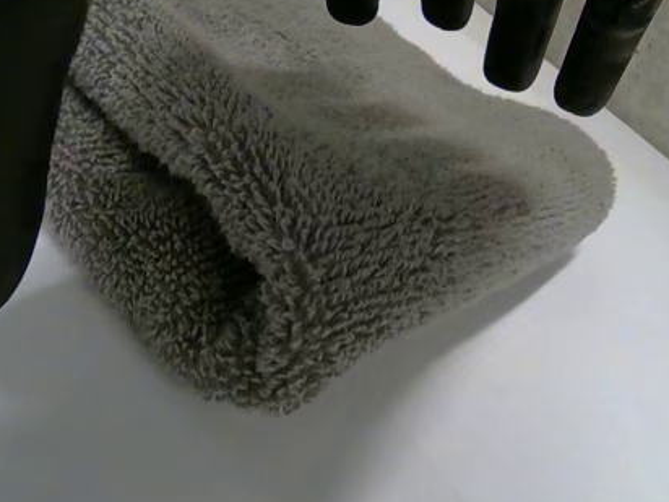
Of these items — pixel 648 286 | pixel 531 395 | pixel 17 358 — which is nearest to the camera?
pixel 17 358

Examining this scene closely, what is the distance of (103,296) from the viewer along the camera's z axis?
0.441ft

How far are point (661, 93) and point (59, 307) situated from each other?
0.61 m

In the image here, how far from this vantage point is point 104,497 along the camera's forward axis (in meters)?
0.11

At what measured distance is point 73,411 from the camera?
0.12m

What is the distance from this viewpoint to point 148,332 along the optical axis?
13.0cm

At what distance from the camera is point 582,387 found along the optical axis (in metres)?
0.21

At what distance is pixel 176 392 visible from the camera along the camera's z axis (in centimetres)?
12.9

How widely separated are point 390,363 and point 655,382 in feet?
0.43

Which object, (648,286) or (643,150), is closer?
(648,286)

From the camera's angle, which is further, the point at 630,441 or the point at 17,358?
the point at 630,441

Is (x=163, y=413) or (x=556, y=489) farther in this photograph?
(x=556, y=489)

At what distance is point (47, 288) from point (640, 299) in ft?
0.84

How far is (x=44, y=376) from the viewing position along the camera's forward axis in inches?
4.57

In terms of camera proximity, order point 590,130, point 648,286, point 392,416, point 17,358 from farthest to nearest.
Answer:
point 590,130 → point 648,286 → point 392,416 → point 17,358

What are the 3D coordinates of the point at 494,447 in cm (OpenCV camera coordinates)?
(4.2, 5.1, 16.8)

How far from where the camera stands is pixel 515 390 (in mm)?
189

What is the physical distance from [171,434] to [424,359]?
0.257 ft

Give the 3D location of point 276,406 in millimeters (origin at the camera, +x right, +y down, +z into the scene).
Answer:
(-12, 32, 134)

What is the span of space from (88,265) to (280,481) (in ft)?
0.20

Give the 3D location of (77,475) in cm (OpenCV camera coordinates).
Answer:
(-4.4, 3.8, 10.8)

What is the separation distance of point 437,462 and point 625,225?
263 millimetres

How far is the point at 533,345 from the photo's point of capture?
21.2 cm
